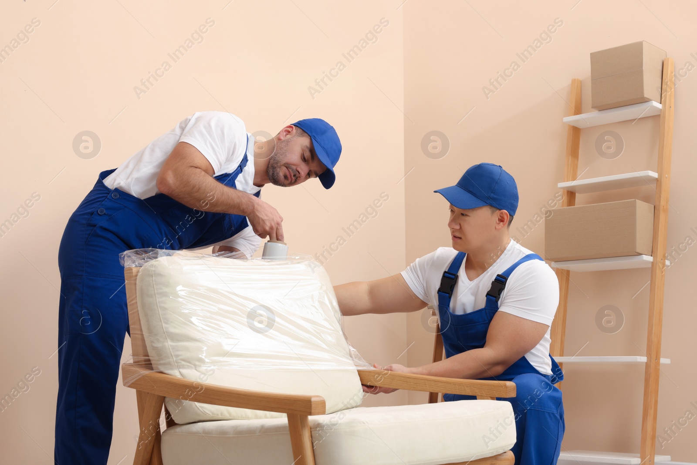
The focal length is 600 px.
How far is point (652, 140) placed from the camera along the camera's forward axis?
2414 millimetres

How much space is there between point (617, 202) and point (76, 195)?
1.88m

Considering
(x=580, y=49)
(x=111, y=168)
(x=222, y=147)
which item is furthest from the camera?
(x=580, y=49)

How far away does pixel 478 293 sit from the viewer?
1.78 meters

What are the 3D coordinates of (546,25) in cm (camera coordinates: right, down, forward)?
(90, -94, 275)

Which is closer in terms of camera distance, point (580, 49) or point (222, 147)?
point (222, 147)

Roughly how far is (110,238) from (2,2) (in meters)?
0.90

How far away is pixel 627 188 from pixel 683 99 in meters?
0.40

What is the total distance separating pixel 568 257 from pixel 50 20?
1970 mm

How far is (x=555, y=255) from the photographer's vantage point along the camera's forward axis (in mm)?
2334

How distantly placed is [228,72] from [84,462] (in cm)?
154

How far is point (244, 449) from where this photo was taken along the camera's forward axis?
1.14 m

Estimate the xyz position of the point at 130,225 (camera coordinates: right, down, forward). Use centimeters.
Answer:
(-55, -2, 152)

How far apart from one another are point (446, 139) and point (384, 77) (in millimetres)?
453

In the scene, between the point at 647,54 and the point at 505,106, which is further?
the point at 505,106

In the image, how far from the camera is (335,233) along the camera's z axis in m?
2.75

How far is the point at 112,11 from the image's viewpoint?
2.04 metres

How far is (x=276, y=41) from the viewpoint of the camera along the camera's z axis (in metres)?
2.58

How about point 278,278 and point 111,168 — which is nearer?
point 278,278

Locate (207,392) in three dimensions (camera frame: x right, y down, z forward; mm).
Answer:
(-264, 297, 1125)

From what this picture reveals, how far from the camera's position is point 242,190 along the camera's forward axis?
68.2 inches

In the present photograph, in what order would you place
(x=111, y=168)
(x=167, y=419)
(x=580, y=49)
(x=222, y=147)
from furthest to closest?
(x=580, y=49) → (x=111, y=168) → (x=222, y=147) → (x=167, y=419)

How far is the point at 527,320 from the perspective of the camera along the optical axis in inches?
64.7
